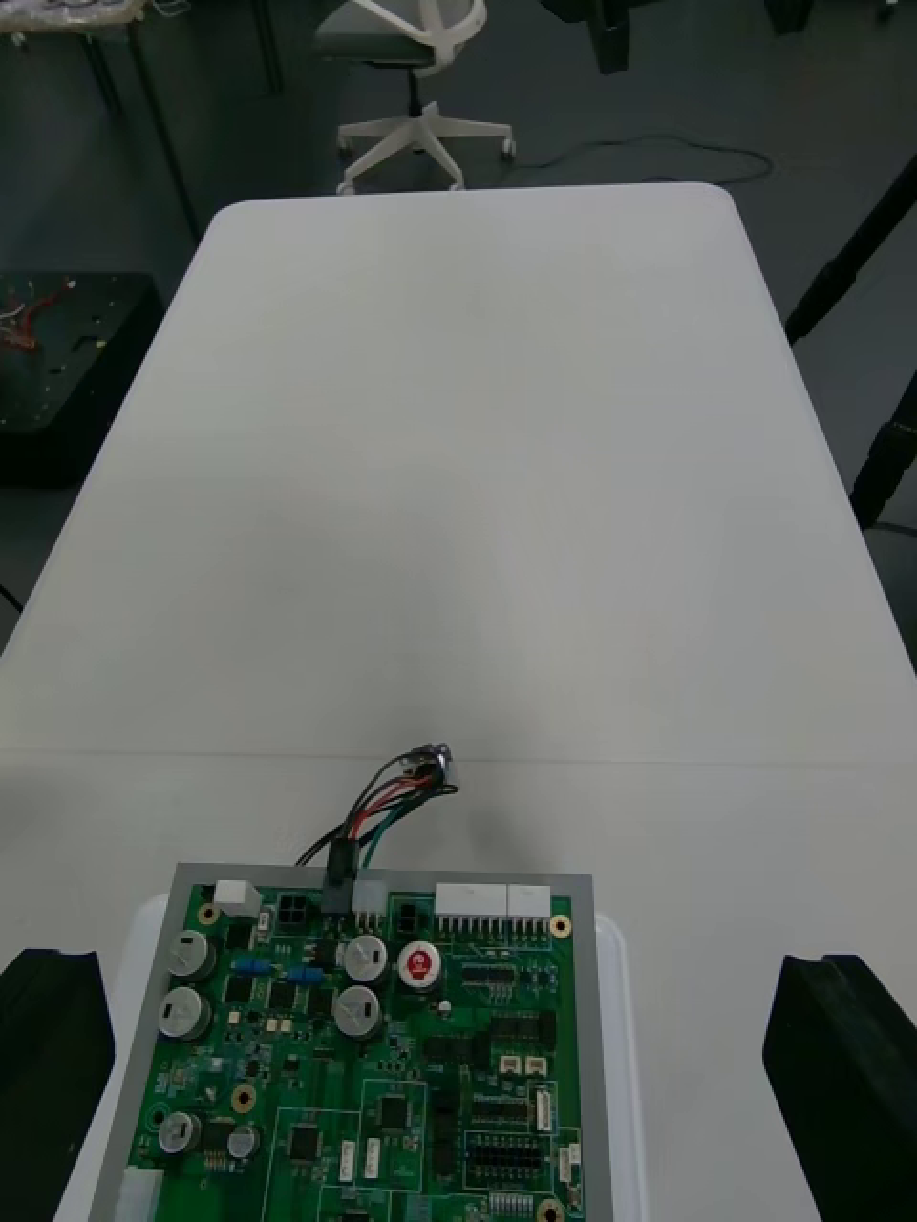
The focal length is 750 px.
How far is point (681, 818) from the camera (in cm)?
50.6
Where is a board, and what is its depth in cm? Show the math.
Location: (478, 1089)
Endpoints: (153, 1053), (577, 1053)
Apparent size = 577 - 153 = 424 px
Real size ~ 17.3 cm
Depth = focal length * real size / apparent size = 750 * 17.3 / 424 = 30.6 cm
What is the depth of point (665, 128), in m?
2.78
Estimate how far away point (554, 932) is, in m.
0.32
